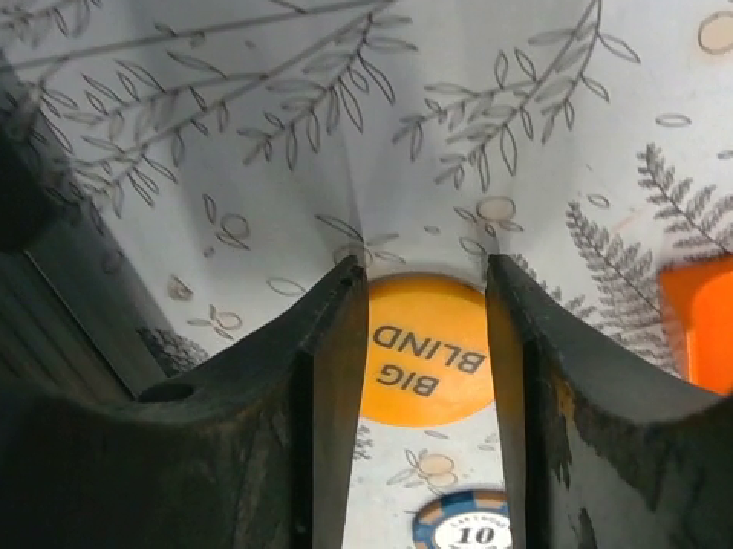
estimated depth of the orange disc = 16 cm.
